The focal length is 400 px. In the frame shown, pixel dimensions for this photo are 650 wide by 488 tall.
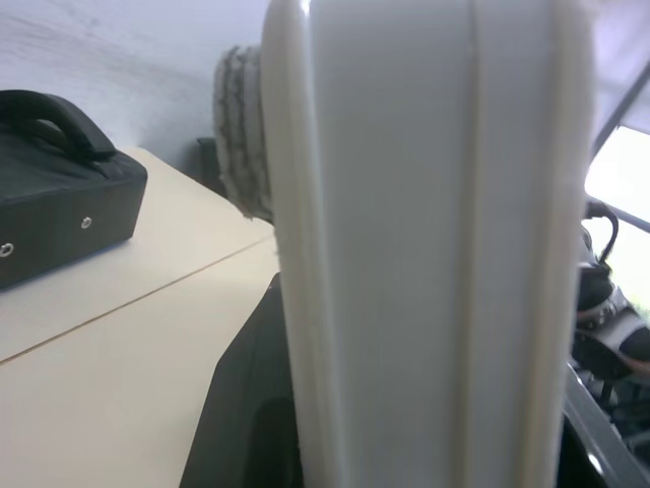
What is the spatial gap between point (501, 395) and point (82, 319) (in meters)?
0.345

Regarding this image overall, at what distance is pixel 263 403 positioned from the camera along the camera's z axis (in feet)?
0.189

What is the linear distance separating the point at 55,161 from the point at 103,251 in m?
0.097

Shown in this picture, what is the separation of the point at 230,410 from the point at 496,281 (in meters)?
0.041

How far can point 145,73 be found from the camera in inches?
25.66

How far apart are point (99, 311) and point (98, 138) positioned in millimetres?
161

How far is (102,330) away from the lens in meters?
0.318

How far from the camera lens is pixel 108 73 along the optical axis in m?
0.599

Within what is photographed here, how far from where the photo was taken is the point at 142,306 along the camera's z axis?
1.170 feet

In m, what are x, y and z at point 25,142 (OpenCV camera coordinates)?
(-0.264, -0.091, 0.349)

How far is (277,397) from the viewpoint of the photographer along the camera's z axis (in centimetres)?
5.8

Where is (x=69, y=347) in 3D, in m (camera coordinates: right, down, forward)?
(-0.191, 0.076, 0.296)

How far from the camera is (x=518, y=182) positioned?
0.050 meters

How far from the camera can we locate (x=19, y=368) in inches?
10.46

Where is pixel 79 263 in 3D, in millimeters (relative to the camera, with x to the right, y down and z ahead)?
(-230, 17, 372)

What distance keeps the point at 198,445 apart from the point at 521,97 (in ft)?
0.204

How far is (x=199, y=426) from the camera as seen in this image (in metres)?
0.057

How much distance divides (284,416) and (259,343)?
1.2 centimetres
